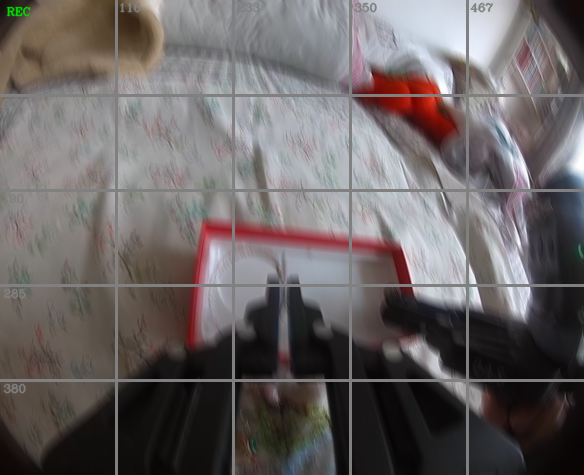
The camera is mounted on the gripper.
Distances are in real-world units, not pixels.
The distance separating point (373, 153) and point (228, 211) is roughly 316 millimeters.
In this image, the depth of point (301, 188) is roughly 287 millimeters.
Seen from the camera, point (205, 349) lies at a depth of 68 millimeters.
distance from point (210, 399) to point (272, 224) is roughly 194 millimeters
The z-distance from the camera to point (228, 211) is 226 millimeters.
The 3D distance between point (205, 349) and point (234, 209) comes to 174 millimeters.
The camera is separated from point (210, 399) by 43 millimeters.
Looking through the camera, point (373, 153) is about 395 millimeters away.
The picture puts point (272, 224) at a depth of 231 millimeters.
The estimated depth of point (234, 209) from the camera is 229 millimeters.
